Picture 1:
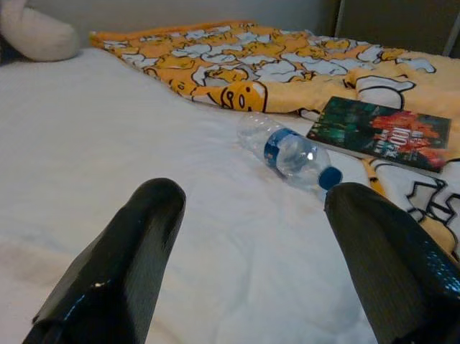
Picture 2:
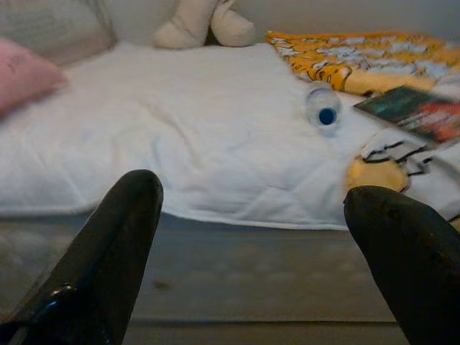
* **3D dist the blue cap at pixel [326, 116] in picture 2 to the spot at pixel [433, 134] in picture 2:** 17.5 centimeters.
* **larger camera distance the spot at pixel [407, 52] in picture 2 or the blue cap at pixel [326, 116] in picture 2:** The spot at pixel [407, 52] in picture 2.
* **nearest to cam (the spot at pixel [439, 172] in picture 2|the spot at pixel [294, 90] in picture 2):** The spot at pixel [439, 172] in picture 2.
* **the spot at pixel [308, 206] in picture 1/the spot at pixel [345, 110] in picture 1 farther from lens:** The spot at pixel [345, 110] in picture 1.
